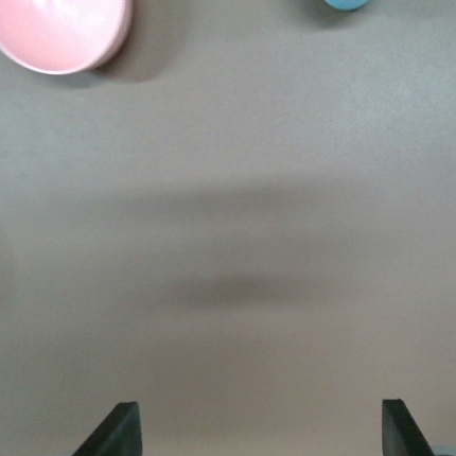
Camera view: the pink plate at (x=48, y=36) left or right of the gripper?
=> left
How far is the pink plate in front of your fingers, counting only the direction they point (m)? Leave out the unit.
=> 0.26
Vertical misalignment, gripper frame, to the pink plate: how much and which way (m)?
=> up by 0.24
